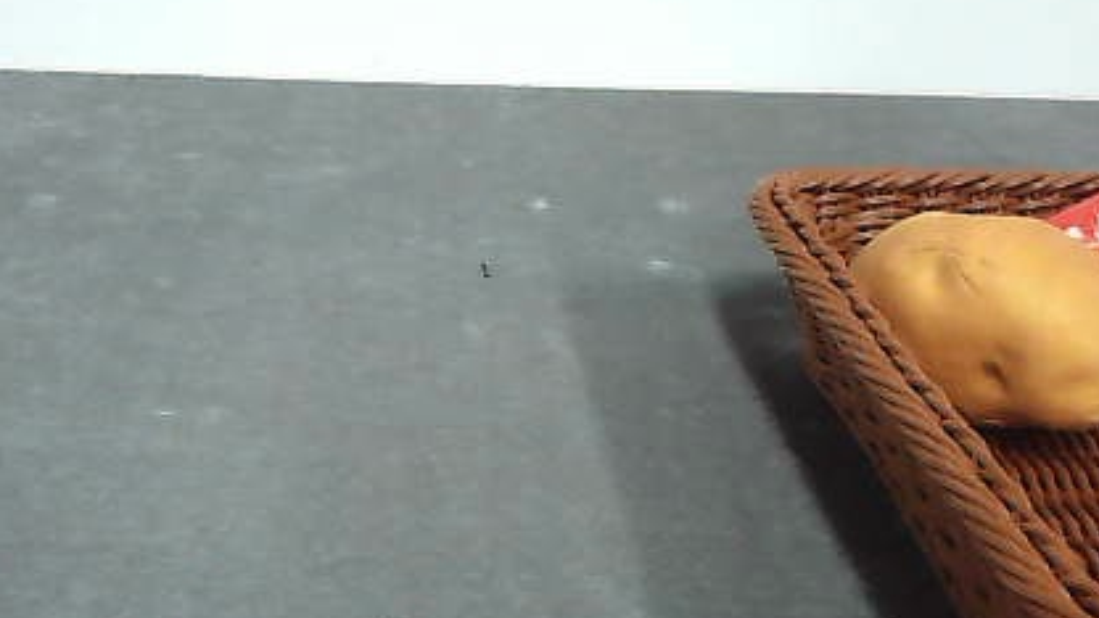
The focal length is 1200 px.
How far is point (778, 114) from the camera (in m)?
0.712
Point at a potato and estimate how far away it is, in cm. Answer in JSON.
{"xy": [1013, 312], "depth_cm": 35.0}
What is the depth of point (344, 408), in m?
0.415
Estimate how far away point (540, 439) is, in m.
0.401
